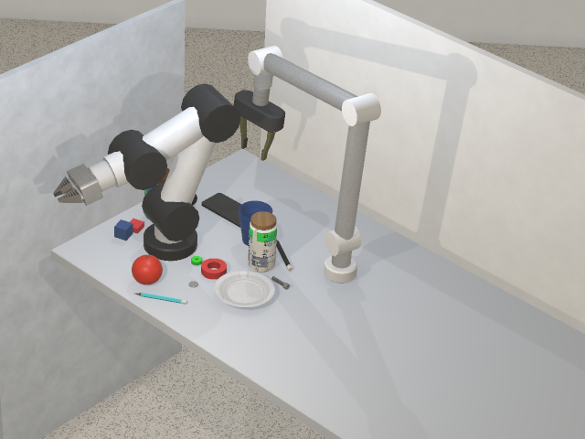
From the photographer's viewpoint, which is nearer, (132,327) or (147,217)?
(147,217)

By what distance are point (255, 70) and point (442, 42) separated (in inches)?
18.62

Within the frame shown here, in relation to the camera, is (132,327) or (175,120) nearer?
(175,120)

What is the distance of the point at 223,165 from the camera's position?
13.939 feet

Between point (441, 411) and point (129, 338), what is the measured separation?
4.844 feet

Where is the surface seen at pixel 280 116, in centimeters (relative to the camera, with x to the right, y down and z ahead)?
(-3.1, -25.6, 396.5)

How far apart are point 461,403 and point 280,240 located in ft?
2.354

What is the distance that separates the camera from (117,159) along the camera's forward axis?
12.079ft

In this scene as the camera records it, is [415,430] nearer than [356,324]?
Yes

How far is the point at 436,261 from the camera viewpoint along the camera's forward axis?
12.926ft

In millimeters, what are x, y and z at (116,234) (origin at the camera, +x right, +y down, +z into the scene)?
(-437, 37, 3949)

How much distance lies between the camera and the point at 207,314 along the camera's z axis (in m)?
3.724

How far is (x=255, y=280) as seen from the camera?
382.4 cm

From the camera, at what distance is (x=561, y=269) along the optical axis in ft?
12.512

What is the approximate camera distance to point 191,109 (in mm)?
3750

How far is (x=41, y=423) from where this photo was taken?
456.9 centimetres

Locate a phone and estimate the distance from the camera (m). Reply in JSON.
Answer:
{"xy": [223, 208], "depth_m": 4.071}

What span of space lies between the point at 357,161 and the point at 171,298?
55.1cm
